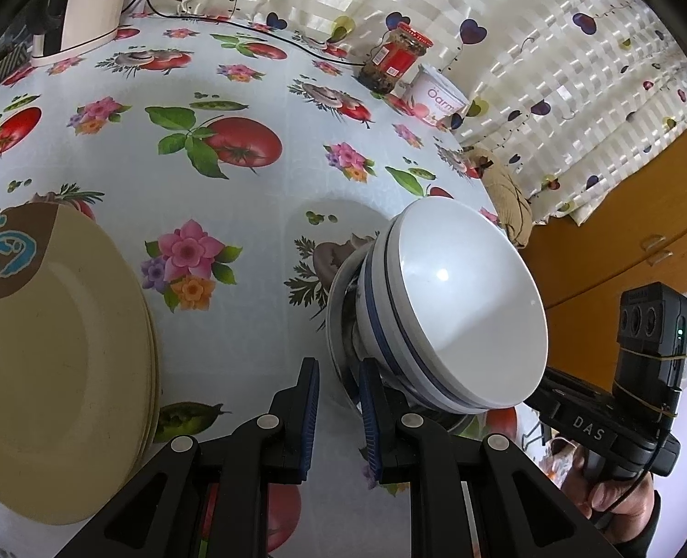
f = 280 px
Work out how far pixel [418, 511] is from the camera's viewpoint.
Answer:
4.6 cm
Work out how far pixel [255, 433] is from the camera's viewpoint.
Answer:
6.9 cm
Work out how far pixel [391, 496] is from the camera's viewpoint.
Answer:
14.1 cm
